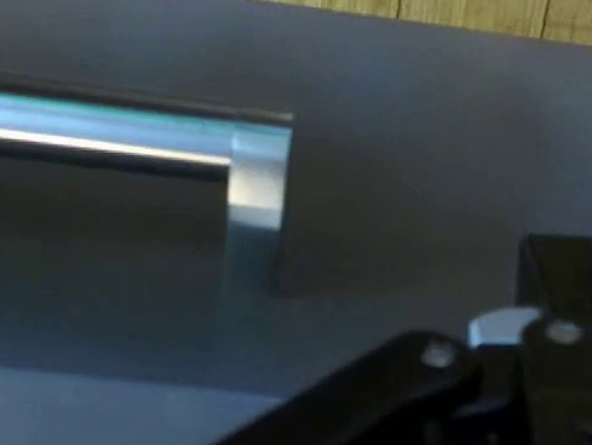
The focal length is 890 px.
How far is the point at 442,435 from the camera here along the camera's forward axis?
11.9cm

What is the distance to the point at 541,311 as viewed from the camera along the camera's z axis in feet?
0.445

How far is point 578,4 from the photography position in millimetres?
771

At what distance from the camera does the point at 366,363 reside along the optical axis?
0.119m

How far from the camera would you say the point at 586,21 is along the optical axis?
2.547 ft

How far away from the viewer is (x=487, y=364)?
12.6cm

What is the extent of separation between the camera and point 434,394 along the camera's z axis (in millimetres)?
112
